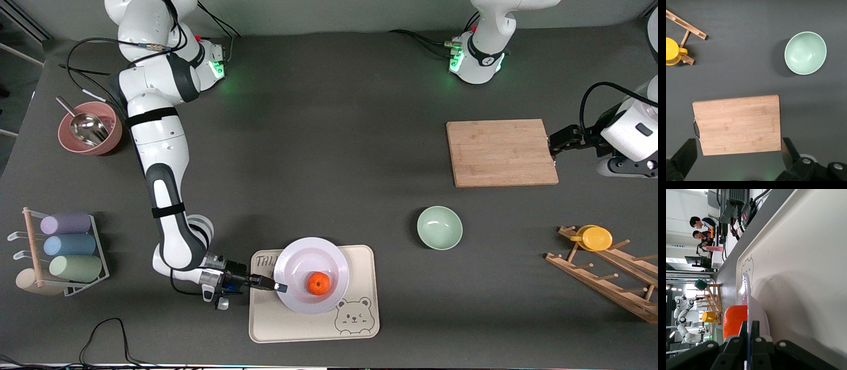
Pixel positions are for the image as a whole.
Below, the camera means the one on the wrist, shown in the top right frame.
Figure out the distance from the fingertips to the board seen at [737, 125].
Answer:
Estimated at 422 millimeters.
